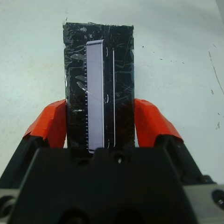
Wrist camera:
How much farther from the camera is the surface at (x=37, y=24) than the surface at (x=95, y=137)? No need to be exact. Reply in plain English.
Depth difference is 6 cm.
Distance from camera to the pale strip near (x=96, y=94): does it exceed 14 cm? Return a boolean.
false
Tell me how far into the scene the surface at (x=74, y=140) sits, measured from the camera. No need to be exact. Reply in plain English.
Looks like 11 cm.
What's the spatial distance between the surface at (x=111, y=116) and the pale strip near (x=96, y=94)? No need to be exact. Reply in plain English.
Close to 2 cm.
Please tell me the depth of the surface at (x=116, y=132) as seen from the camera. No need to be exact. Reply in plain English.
Approximately 11 cm.
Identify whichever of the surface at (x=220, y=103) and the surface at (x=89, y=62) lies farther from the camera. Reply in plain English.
The surface at (x=220, y=103), I'd say.
